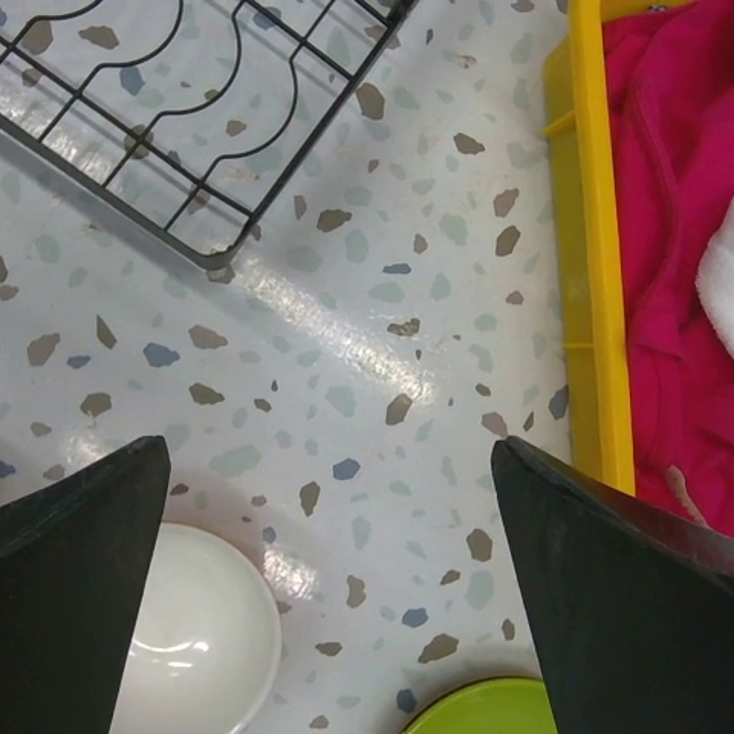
[request] Seen from the wrist camera, is moving the white bowl at pixel (204, 656) toward the yellow tray at pixel (574, 75) a move to the right or to the left?
[reply] right
[request] I need the yellow tray at pixel (574, 75) at the pink cloth at pixel (699, 133). Do I move it left or right in the picture?
[reply] right
[request] In image coordinates, must the yellow tray at pixel (574, 75) move up or down to reach the white bowl at pixel (204, 656)?
[reply] down
[request] To be placed on the white bowl at pixel (204, 656), does the pink cloth at pixel (699, 133) have to go down or up in the frame?
[reply] down
